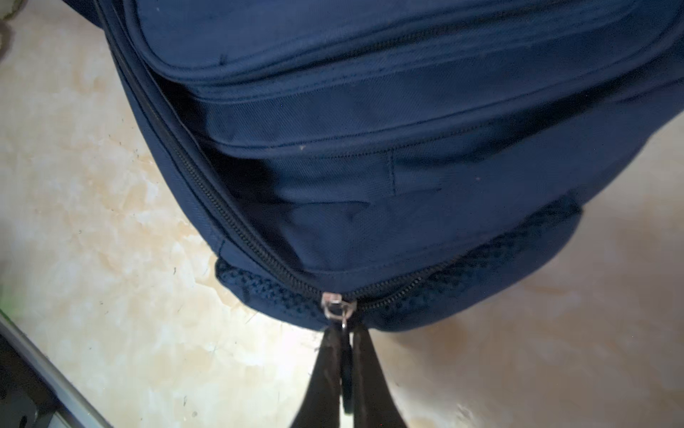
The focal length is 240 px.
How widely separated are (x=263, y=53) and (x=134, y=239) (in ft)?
0.592

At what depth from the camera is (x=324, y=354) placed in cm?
8.2

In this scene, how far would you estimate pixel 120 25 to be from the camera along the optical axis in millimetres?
116

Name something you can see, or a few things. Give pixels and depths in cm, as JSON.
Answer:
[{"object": "silver slider", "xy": [335, 306], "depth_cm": 10.3}]

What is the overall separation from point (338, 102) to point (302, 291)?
7.7 centimetres

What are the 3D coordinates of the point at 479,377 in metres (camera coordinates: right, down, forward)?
(0.069, 0.077, 0.120)

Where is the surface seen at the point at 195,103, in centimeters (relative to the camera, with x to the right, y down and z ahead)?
(-6.8, -4.7, 11.1)

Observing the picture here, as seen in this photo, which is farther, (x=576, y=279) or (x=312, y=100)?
(x=576, y=279)

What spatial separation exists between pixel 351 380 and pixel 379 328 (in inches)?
1.87

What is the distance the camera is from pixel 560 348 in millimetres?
114

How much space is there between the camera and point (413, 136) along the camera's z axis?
0.094 m

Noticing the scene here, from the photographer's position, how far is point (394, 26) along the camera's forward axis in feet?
0.254

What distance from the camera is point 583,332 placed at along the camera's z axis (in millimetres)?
112

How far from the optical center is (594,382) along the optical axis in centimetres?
10.9

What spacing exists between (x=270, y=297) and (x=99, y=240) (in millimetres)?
177

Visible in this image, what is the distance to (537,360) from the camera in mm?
115

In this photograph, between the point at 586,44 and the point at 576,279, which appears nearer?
the point at 586,44
